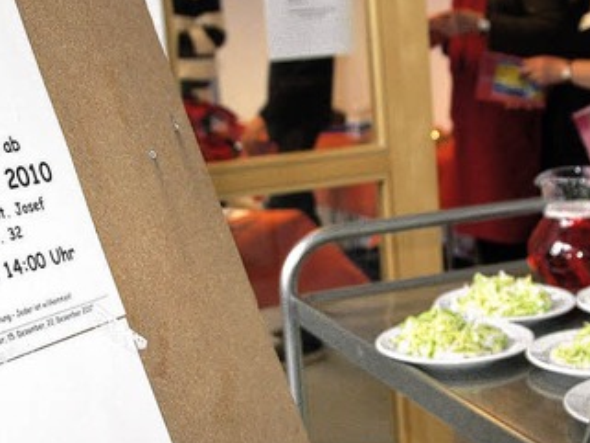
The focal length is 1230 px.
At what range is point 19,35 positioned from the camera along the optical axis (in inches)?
39.9

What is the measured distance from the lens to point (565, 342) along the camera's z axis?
4.94 feet

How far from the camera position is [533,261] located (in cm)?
183

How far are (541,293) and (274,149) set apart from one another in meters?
1.28

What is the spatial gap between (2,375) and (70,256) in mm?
130

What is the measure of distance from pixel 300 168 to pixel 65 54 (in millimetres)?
1823

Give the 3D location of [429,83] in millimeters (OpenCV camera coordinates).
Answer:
(320, -329, 2929)

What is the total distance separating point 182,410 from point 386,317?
2.34 ft

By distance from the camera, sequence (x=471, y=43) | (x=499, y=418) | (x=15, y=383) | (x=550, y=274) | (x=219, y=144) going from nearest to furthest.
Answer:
(x=15, y=383), (x=499, y=418), (x=550, y=274), (x=219, y=144), (x=471, y=43)

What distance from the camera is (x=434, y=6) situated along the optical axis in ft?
16.2

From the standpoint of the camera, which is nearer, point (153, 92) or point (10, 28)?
point (10, 28)

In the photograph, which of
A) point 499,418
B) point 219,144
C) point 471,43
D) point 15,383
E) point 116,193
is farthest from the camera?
point 471,43

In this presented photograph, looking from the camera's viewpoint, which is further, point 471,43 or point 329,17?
point 471,43

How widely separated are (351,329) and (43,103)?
768 millimetres

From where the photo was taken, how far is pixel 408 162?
2.94m

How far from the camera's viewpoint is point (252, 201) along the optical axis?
2903 millimetres

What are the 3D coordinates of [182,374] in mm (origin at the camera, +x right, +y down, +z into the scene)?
(-100, 136, 1106)

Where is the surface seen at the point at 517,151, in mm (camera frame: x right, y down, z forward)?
(688, -216, 3786)

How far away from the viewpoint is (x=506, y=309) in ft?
5.47

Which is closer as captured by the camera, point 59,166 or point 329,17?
point 59,166

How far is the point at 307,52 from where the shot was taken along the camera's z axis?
2.89 meters

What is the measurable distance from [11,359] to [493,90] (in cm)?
278

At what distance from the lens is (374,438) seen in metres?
3.09
